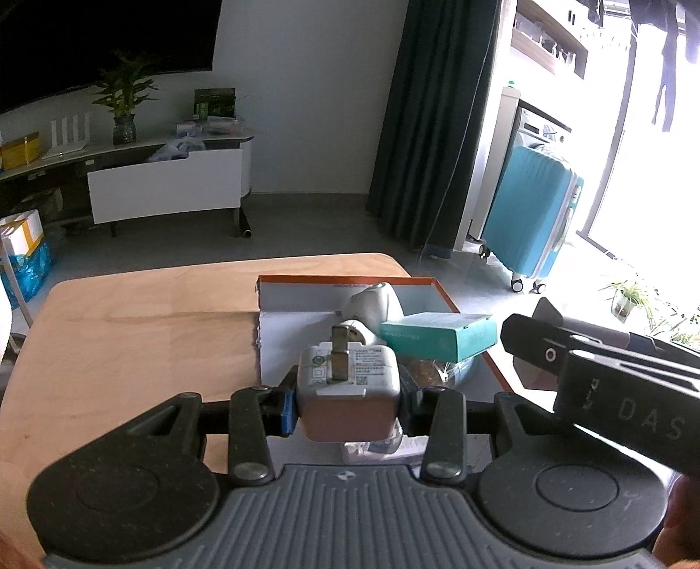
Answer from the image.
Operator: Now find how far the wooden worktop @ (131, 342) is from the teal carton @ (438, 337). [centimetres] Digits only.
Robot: 31.2
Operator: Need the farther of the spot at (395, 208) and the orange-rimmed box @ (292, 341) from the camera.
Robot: spot at (395, 208)
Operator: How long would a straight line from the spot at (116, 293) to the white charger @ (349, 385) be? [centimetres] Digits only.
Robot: 39.6
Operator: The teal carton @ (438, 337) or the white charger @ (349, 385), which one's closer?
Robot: white charger
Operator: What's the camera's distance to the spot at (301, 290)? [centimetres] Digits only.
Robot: 37.0
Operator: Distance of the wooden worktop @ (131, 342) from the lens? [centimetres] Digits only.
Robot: 29.8
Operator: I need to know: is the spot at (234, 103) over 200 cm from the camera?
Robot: No.
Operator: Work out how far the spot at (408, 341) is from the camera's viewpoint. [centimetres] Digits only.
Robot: 29.6
